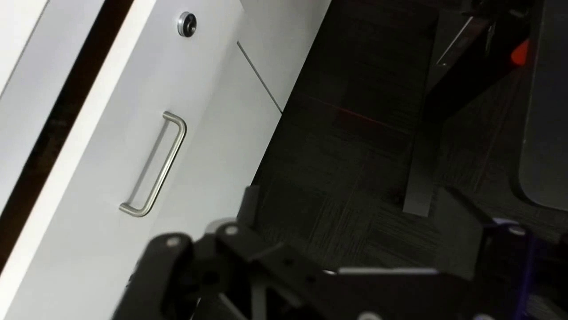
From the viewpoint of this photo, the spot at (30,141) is 241 millimetres away.
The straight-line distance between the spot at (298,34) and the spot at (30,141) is 810 millimetres.
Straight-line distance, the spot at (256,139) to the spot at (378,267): 571 millimetres.
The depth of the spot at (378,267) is 1052 millimetres.
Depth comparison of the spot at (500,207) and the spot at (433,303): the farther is the spot at (500,207).
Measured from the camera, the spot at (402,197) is 1055 millimetres away.
